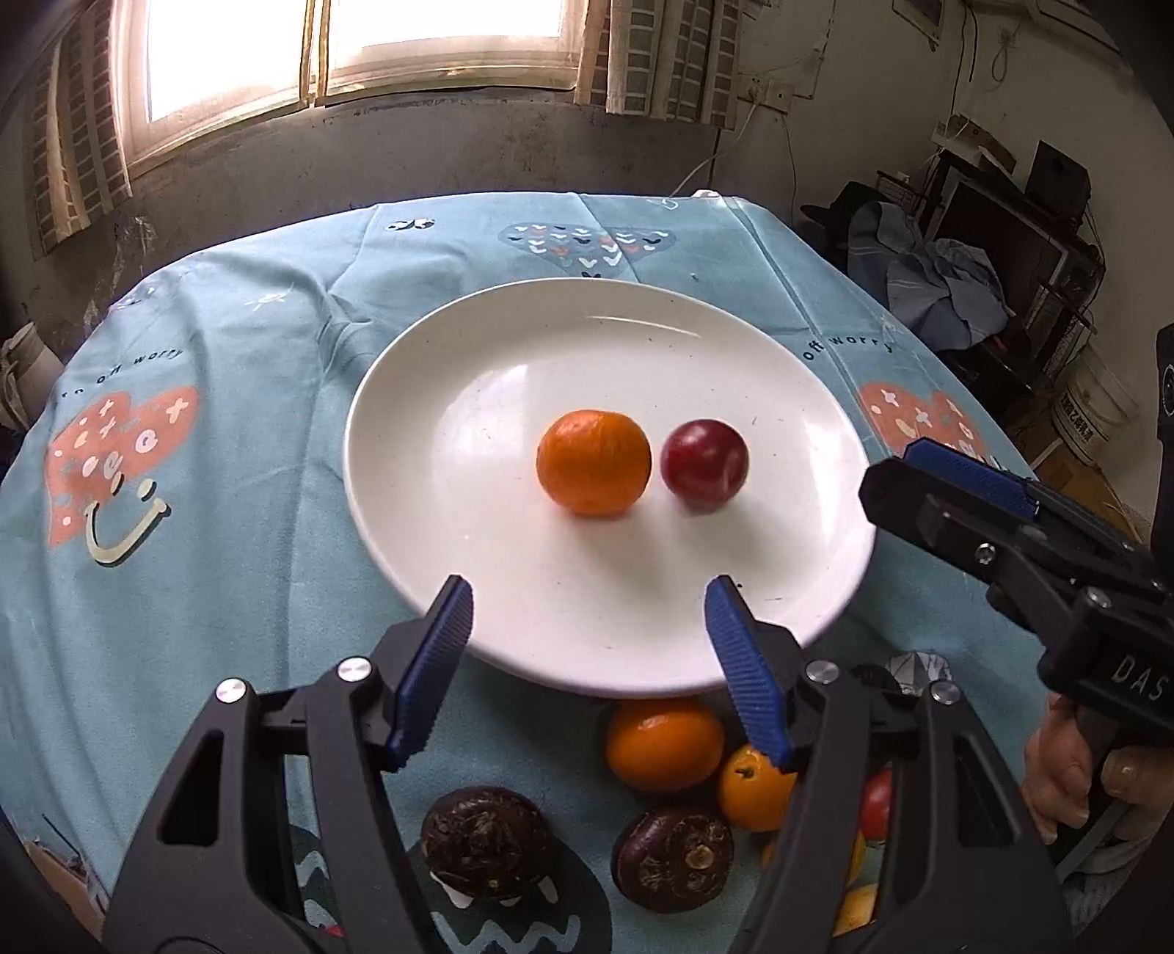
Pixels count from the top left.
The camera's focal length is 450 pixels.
Prompt: Estimate the camera-relative 3D coordinates of the red plum. Units: m. Axes: x right, y down, z forward.
Response: (0.048, -0.001, 0.181)

